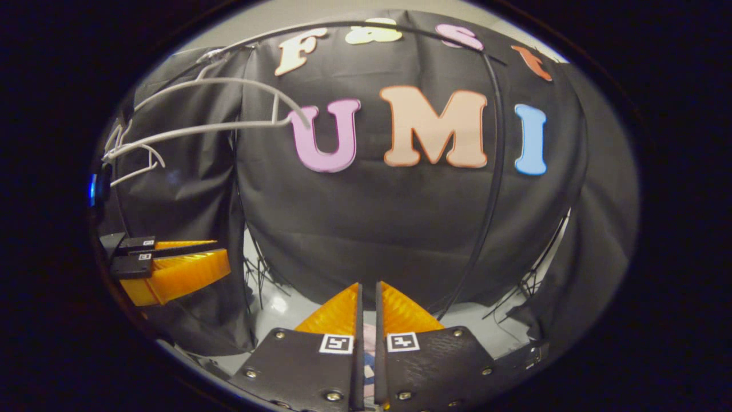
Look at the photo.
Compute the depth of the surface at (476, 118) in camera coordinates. Its depth is about 42.6 centimetres.
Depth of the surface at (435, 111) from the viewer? 45.2 centimetres.
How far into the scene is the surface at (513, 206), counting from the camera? It's roughly 51.3 centimetres from the lens.
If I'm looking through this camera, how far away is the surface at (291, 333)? The surface at (291, 333) sits about 6.1 centimetres away.
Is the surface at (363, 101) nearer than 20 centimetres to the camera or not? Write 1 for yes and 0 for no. 0
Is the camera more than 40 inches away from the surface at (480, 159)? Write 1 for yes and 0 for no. 0
